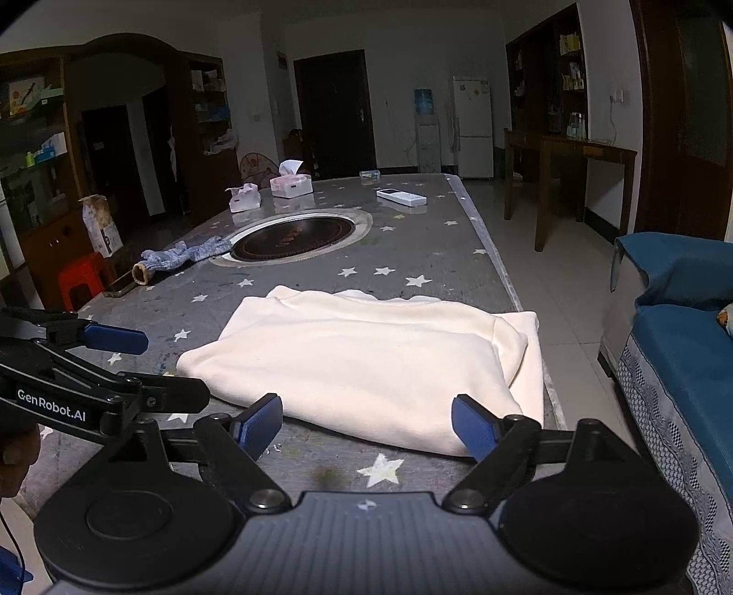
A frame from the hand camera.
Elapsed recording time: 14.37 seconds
Tell me how far into the scene the cream garment at pixel column 366, row 361 sits, measured from the camera. Answer in centimetres. No need to be exact. Number only.
25
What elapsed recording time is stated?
The stated elapsed recording time is 14.37 seconds.
Is point column 499, row 208 at less than 570 cm from the camera?
Yes
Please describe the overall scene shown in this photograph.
The photograph shows a domestic interior with a long table whose covering is decorated with stars, on which a pale piece of fabric has been laid. Black gripper parts with blue pads occupy the foreground, and a second device is held at the left. Wooden shelving, a sofa, a refrigerator and a water dispenser are visible around the room.
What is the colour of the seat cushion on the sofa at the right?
Teal blue
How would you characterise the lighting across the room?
The lighting is uneven, with the foreground fabric brightly lit and the back of the room considerably dimmer.
